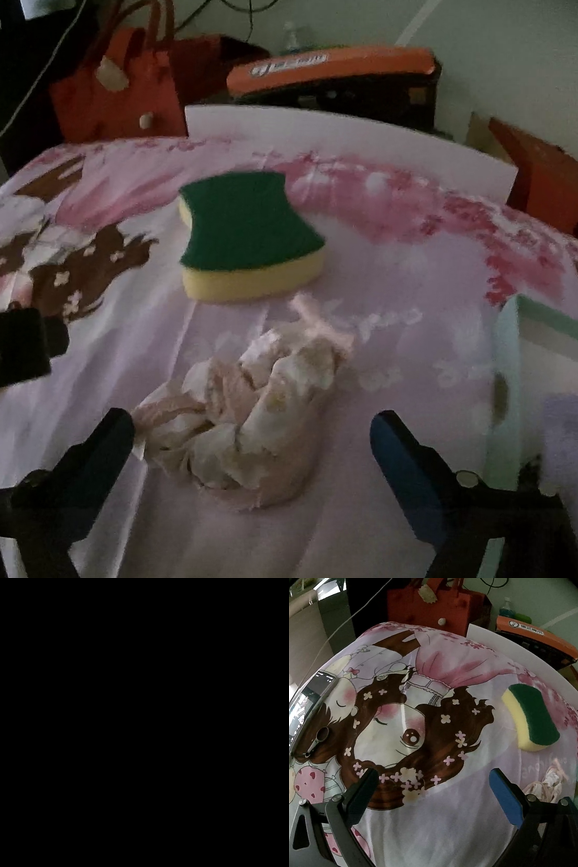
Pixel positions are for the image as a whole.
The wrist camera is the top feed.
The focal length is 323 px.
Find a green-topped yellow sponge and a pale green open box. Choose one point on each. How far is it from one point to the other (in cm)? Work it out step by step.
Green-topped yellow sponge: pixel (252, 237), depth ~ 16.4 cm
Pale green open box: pixel (505, 371), depth ~ 11.9 cm
Difference across the image ~ 14.1 cm
Depth difference = 16.4 - 11.9 = 4.5 cm
Total distance = sqrt(difference across the image**2 + depth difference**2) = sqrt(14.1**2 + 4.5**2) = 14.8 cm
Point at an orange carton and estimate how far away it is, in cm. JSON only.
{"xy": [332, 70], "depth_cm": 24.9}
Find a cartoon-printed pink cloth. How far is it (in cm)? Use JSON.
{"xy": [190, 527], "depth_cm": 10.4}
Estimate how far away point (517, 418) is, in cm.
9.2
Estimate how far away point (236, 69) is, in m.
0.299
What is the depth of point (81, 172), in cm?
31.2
